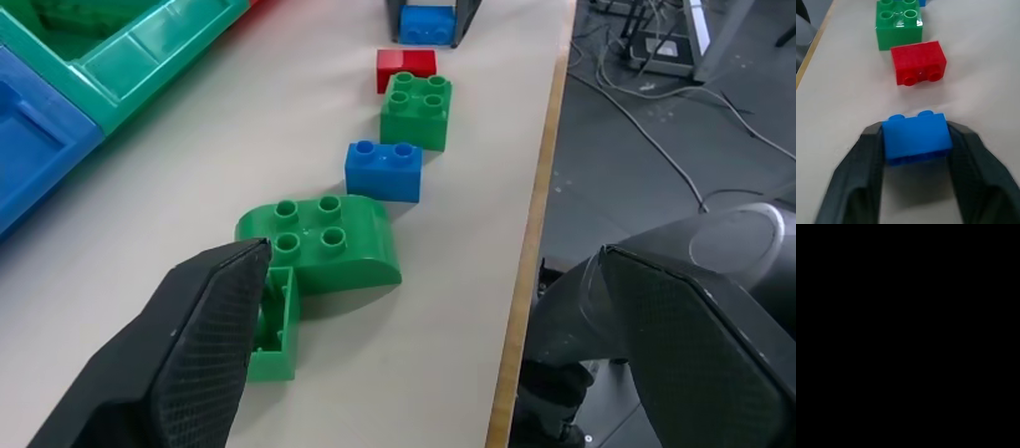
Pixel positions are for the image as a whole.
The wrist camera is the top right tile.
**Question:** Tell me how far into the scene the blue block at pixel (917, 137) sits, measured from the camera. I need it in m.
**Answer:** 0.084 m.

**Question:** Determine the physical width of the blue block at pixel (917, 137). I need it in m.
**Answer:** 0.021 m.

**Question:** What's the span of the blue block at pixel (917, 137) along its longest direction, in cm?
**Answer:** 3.0 cm.

